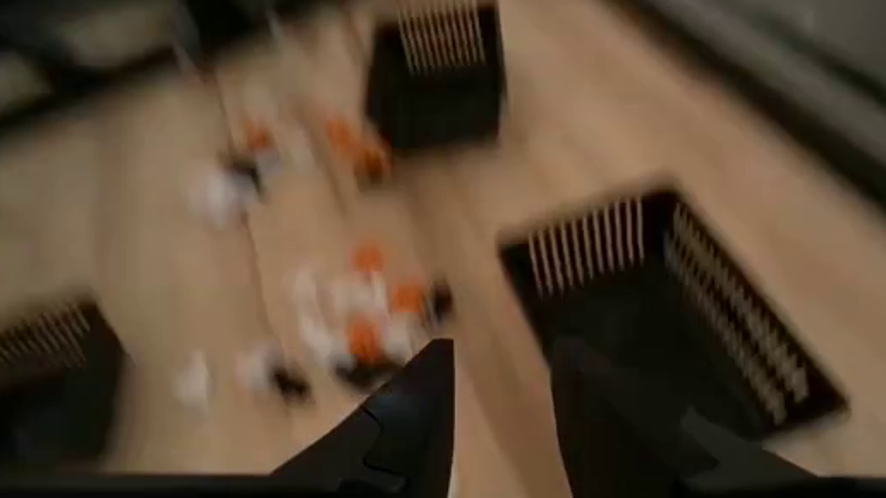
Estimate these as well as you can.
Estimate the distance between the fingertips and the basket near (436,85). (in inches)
Approximately 17.0 in

